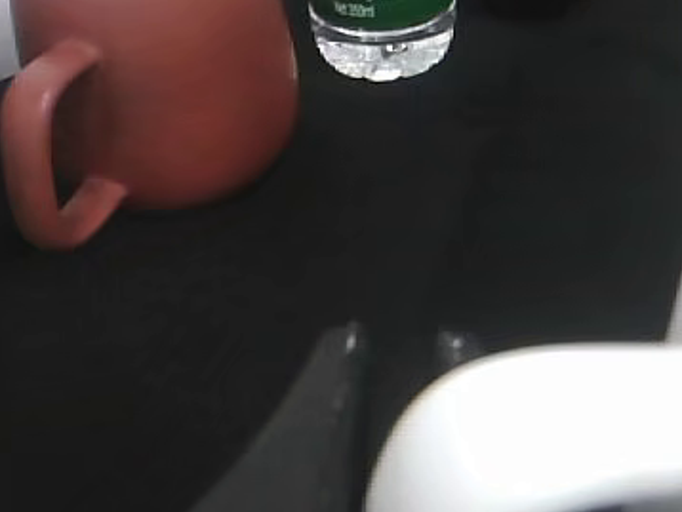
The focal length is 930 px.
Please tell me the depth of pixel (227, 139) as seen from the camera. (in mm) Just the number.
299
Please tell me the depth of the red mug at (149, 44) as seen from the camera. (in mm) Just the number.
272
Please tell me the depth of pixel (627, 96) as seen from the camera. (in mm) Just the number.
343
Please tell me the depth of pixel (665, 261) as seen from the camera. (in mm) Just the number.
275
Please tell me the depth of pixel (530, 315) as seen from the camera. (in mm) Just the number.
264
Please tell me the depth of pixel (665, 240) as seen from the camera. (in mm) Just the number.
281
